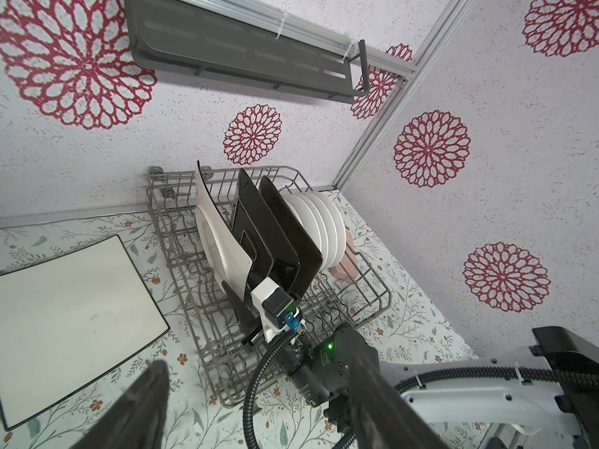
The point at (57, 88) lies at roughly 37 centimeters from the camera.
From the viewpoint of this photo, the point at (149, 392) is 8 centimeters away.
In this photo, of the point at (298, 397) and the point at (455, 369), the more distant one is the point at (298, 397).
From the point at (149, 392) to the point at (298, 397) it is 48 centimeters.
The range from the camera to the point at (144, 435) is 7 centimeters.
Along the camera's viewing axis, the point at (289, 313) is 33 centimeters out.
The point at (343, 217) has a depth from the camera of 93 centimeters.
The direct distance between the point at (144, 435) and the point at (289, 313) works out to 26 centimeters.
